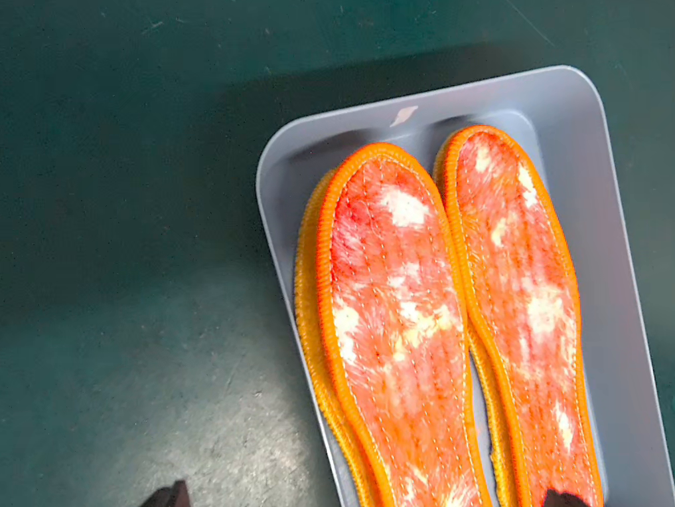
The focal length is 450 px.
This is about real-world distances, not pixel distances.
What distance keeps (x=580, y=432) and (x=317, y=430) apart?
0.151m

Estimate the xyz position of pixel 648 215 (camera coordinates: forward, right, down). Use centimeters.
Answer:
(29.1, 21.3, -2.4)

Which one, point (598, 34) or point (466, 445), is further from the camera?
point (598, 34)

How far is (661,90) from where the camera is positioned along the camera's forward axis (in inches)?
11.59

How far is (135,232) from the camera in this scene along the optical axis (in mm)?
194

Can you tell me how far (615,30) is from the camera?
280 mm

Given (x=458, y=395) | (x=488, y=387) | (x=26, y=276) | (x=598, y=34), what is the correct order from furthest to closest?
(x=598, y=34)
(x=488, y=387)
(x=458, y=395)
(x=26, y=276)

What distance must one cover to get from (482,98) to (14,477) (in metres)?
0.253

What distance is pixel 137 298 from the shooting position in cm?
19.3

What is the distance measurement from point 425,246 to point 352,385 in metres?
0.066

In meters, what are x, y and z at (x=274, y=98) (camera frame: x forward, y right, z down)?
(0.213, -0.028, -0.067)

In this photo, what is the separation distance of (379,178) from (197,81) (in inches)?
3.50

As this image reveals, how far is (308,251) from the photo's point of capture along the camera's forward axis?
19.5cm

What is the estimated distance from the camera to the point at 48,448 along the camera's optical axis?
0.183m

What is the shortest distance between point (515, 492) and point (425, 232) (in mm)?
152

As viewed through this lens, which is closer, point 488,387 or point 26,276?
point 26,276

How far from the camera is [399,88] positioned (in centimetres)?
23.3

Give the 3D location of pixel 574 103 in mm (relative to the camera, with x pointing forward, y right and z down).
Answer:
(232, 127, -75)

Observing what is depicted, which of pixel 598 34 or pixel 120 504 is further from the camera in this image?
pixel 598 34

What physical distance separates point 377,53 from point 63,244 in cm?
16.5

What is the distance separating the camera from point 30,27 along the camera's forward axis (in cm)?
18.3

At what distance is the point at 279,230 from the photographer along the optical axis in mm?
211

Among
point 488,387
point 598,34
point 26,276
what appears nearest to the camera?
point 26,276
